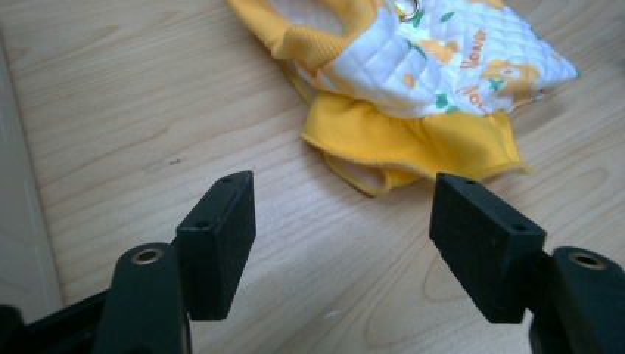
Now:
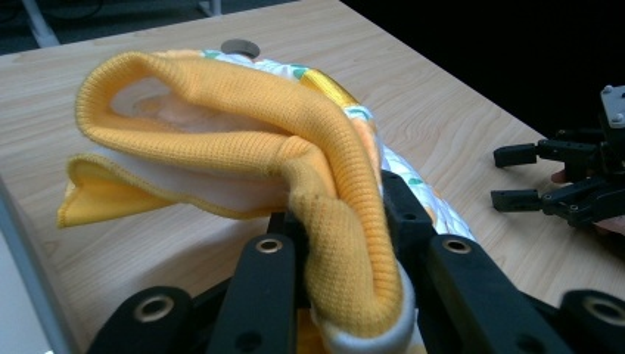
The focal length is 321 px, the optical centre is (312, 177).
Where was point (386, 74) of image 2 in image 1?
out of view
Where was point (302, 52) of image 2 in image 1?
out of view
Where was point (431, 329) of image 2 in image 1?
on the gripper
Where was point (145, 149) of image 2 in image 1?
moved
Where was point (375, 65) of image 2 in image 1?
out of view
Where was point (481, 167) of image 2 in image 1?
[619, 26]
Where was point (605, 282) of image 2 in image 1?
out of view
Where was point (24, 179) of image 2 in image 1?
out of view
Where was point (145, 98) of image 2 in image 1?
out of view
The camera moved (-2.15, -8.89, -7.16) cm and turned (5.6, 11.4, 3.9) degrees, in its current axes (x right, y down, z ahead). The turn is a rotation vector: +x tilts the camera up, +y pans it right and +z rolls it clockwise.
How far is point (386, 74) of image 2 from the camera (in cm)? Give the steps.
In image 1: out of view, so can't triangulate
Depth ≈ 44.4 cm
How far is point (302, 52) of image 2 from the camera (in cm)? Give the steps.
In image 1: out of view, so can't triangulate
Depth ≈ 43.6 cm
